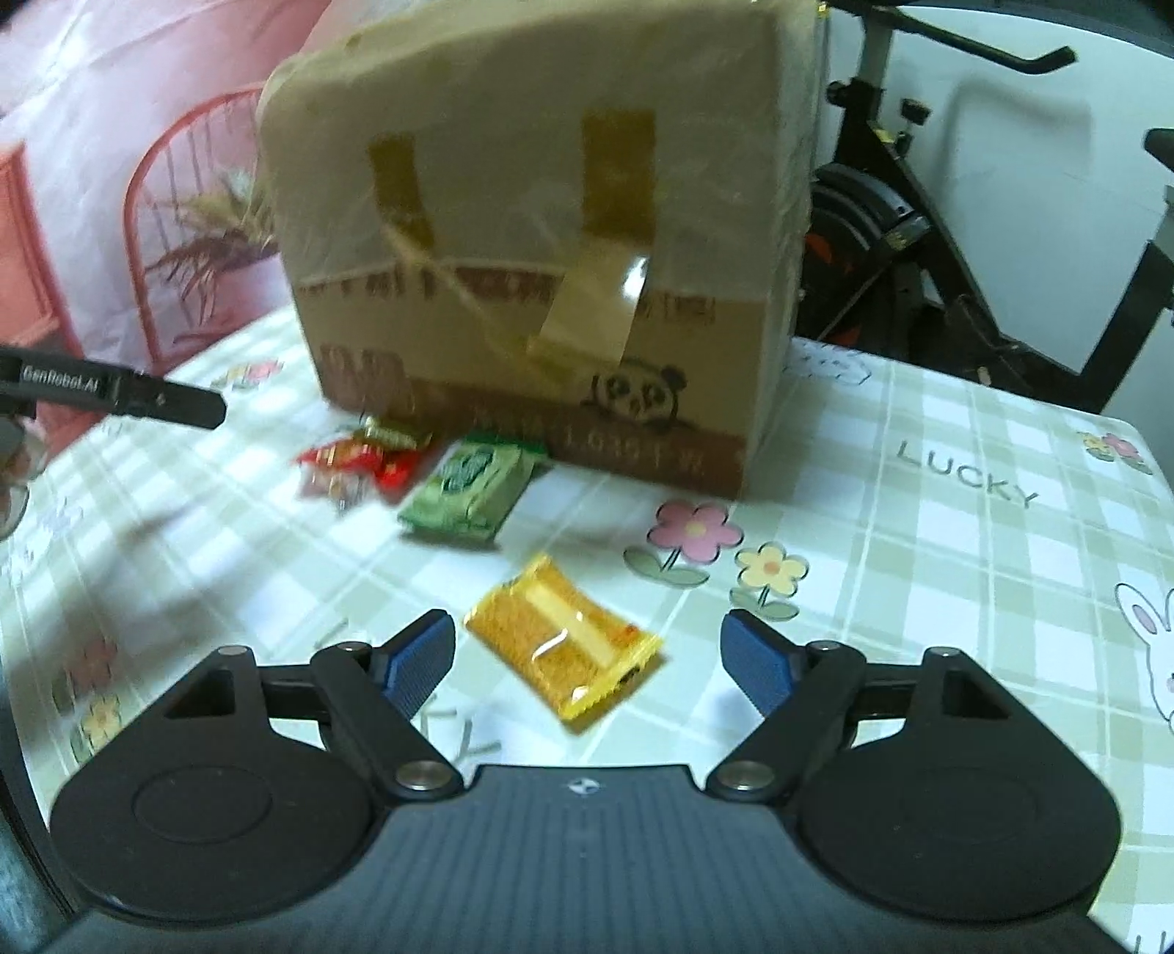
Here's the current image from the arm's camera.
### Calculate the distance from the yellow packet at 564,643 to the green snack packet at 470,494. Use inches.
3.5 inches

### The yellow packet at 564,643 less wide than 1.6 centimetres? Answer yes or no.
no

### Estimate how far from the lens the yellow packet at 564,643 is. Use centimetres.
18.5 centimetres

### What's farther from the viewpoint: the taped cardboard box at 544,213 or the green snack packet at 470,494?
the green snack packet

